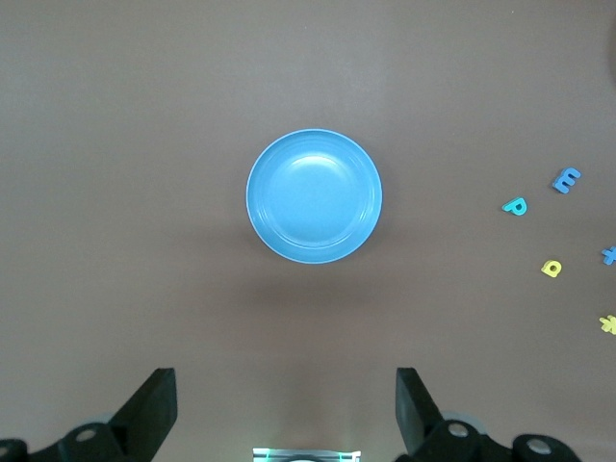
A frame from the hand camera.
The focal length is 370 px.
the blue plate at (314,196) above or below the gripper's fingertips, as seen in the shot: above
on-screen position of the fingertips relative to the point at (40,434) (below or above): above
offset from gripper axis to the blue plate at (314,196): 1.4 centimeters to the right; 8.5 centimeters up
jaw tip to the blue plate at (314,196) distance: 41.5 centimeters
